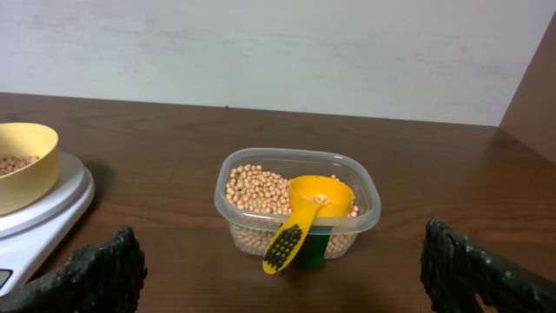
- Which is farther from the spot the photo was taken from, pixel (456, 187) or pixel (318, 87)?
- pixel (318, 87)
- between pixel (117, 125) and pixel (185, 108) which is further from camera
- pixel (185, 108)
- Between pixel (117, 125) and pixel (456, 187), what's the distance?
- roughly 57 cm
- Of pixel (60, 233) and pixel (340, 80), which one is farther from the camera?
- pixel (340, 80)
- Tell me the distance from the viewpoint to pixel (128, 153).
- roughly 43 cm
